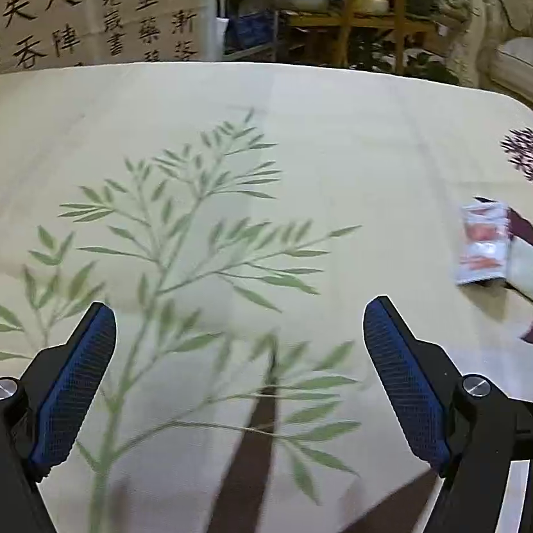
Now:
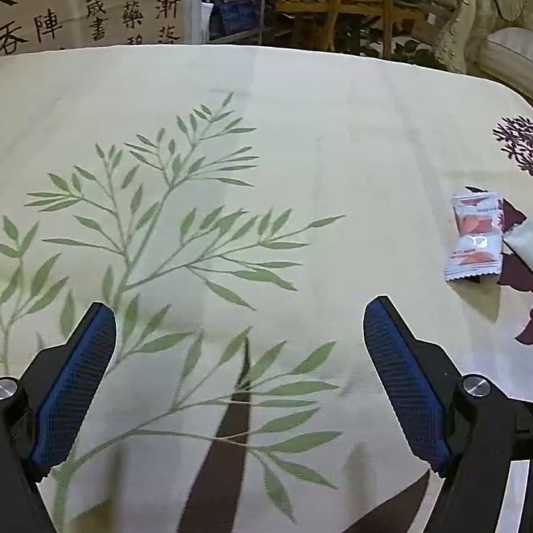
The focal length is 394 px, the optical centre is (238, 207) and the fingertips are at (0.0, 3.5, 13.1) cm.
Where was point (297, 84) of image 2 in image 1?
[314, 101]
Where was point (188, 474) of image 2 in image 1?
[219, 462]
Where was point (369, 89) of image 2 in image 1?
[380, 104]
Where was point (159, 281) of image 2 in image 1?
[191, 286]
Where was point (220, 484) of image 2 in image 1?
[249, 470]
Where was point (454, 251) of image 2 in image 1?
[463, 257]
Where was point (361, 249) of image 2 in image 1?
[376, 256]
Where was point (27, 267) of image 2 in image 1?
[65, 273]
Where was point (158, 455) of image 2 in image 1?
[192, 444]
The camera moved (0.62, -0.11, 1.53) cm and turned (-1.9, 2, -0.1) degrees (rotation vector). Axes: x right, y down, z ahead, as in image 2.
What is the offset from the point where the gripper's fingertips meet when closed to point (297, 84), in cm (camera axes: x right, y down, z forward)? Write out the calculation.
In image 1: (314, 101)
Lens distortion: small
With the camera's turn undone = (314, 101) rotated by (1.9, -2, 0.1) degrees = (301, 88)
Disparity in x = 301 - 297 = 4 px, too small to triangulate
Estimated depth ~ 32.2 cm
Right of the camera ~ 5.1 cm
Down from the camera ~ -10.4 cm
Offset = (right, down, depth) - fingertips = (5.1, -10.4, 32.2) - (0.0, 3.5, 13.1) = (5.1, -13.9, 19.1) cm
Would the fingertips close on that exact spot? no
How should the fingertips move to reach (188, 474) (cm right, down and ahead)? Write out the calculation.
In image 1: (219, 462)
Lens distortion: too large to triangulate
Estimated depth ~ 11.3 cm
Right of the camera ~ -1.7 cm
Down from the camera ~ 9.3 cm
Offset = (right, down, depth) - fingertips = (-1.7, 9.3, 11.3) - (0.0, 3.5, 13.1) = (-1.7, 5.8, -1.8) cm
Would the fingertips close on that exact spot? no
